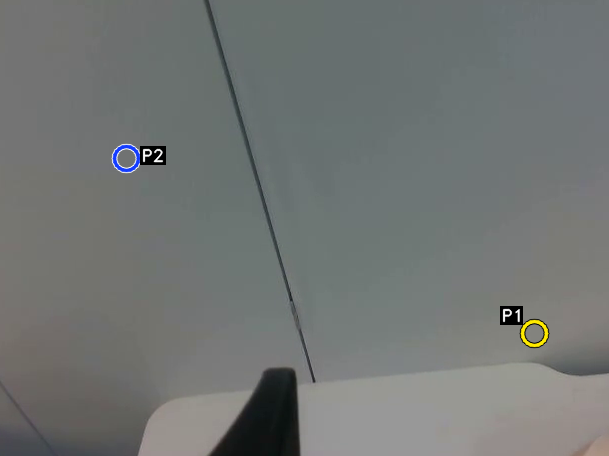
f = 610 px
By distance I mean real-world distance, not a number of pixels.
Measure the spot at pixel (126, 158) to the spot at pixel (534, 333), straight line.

48.8 cm

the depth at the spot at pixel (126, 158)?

56.3 cm

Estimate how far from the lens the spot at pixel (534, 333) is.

70.6 cm

